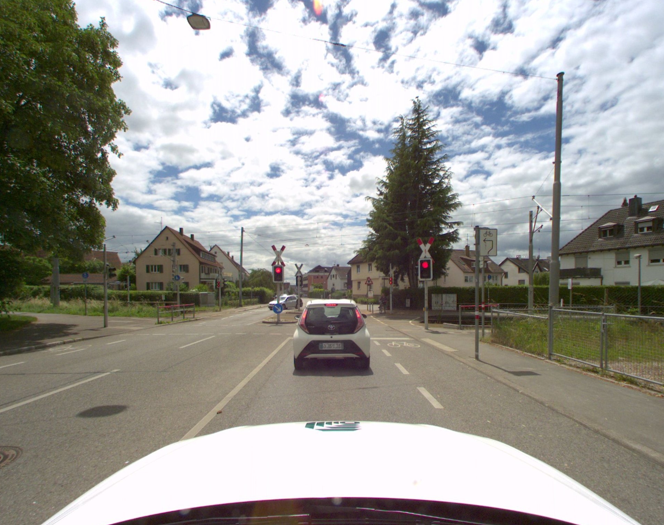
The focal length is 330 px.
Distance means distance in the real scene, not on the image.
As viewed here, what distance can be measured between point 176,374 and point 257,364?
1.65 meters

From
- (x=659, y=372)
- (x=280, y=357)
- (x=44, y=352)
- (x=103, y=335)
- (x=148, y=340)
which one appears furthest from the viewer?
(x=103, y=335)

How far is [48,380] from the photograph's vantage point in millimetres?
6089

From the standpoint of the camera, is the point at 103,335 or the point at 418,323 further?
the point at 418,323

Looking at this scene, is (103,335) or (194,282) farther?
(194,282)

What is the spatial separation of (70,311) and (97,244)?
9.86 m

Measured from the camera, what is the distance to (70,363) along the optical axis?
25.2 ft

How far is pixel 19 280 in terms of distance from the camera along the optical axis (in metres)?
15.3

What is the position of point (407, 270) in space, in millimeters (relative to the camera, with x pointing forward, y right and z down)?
(33415, 7492, 877)

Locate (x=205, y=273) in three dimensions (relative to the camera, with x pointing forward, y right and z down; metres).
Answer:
(59.86, -22.74, 2.01)

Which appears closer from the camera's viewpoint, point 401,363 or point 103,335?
point 401,363

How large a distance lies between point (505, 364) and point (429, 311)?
68.5 feet

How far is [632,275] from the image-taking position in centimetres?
3266

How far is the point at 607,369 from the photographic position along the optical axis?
19.7 feet

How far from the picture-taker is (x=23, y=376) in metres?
6.53

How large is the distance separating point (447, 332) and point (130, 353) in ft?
36.8

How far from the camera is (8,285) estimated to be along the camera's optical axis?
50.4 ft

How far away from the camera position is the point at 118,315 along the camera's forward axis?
2241 cm

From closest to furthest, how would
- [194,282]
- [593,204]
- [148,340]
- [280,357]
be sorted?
1. [280,357]
2. [148,340]
3. [593,204]
4. [194,282]

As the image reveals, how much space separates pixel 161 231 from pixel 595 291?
5717 centimetres

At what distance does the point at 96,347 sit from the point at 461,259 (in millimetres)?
60665

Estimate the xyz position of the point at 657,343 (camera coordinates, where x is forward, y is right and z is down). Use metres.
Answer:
(8.63, 8.43, 2.08)

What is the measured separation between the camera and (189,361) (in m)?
7.62
